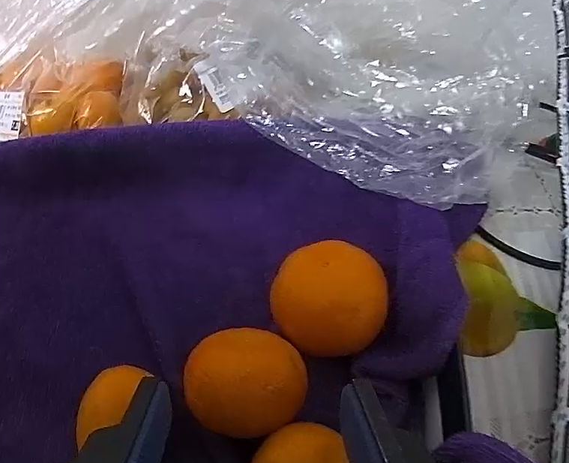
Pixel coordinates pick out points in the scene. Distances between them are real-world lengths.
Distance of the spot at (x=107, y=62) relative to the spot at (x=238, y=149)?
Approximately 14.9 cm.
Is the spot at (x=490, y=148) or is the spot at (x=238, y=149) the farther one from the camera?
The spot at (x=238, y=149).
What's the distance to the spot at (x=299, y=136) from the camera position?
Approximately 21.0 cm.
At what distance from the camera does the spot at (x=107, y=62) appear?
Approximately 29.4 cm.
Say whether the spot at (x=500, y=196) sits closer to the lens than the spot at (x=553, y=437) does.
No.
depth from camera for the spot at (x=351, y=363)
Approximately 15.9 cm.
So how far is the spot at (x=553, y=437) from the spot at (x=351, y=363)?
Approximately 8.1 cm.
